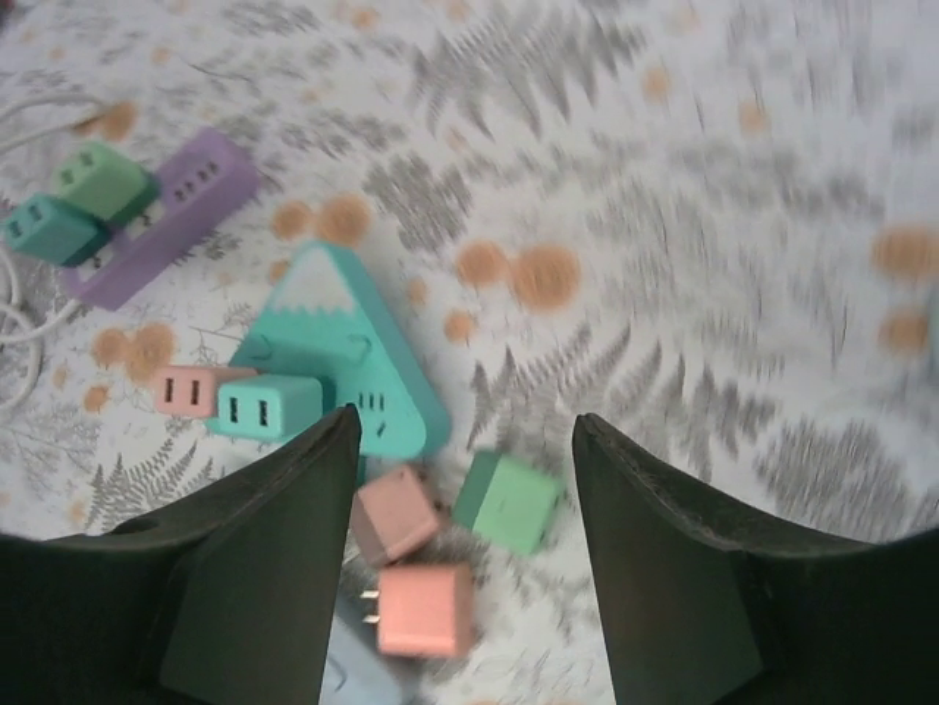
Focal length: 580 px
**If x-coordinates increased from the right edge toward the left edge, would the teal plug located at column 44, row 228 have a lower x-coordinate than the pink USB plug located at column 421, row 616?**
no

**If a robot misplaced the teal plug located at column 44, row 228 onto the pink USB plug located at column 421, row 616's location, which direction in the image fixes it, left or right?**
left

